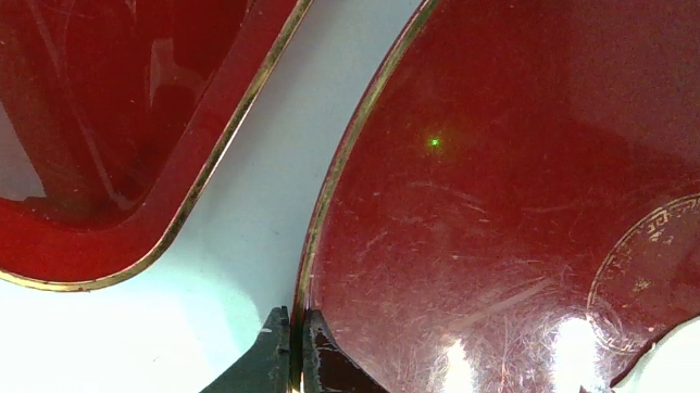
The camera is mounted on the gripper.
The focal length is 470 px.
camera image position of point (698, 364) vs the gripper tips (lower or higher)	lower
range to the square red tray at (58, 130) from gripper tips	86 millimeters
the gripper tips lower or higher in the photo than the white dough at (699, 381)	higher
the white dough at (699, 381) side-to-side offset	151 millimeters right
